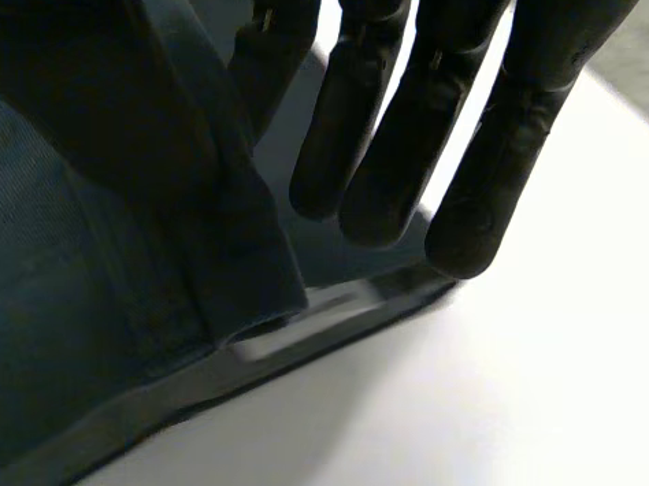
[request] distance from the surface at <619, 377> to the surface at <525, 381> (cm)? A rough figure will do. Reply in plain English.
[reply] Straight-line distance, the surface at <619, 377> to the surface at <525, 381>: 7 cm.
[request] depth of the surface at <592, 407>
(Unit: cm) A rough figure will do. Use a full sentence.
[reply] The surface at <592, 407> has a depth from the camera of 27 cm.
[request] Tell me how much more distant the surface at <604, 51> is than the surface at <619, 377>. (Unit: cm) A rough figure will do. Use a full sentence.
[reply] The depth gap between the surface at <619, 377> and the farther surface at <604, 51> is 31 cm.
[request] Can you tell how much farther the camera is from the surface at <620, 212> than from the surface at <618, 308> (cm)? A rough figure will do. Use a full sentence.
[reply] Compared with the surface at <618, 308>, the surface at <620, 212> is farther from the lens by 9 cm.
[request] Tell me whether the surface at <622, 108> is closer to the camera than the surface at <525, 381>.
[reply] No
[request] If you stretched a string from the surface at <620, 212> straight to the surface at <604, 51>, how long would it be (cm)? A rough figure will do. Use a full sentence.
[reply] The surface at <604, 51> lies at a distance from the surface at <620, 212> of about 27 cm.
